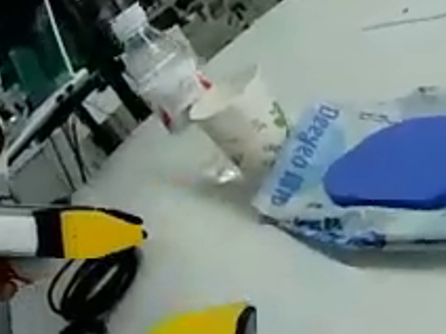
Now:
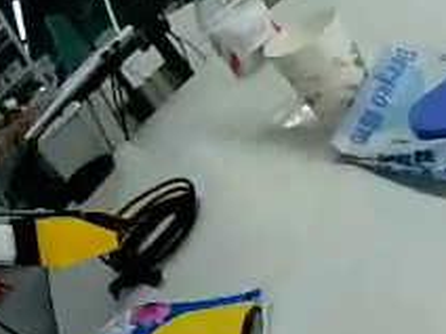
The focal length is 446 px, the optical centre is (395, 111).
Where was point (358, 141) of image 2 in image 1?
[278, 203]
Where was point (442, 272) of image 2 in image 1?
out of view
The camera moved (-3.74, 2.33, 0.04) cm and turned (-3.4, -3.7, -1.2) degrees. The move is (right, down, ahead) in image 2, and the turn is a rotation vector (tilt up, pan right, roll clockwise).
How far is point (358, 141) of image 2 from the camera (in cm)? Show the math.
Same point in image 1: (278, 203)
Lens distortion: too large to triangulate
Estimated depth ~ 30.6 cm
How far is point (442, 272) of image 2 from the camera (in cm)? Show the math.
Same point in image 1: out of view, so can't triangulate
Estimated depth ~ 20.0 cm
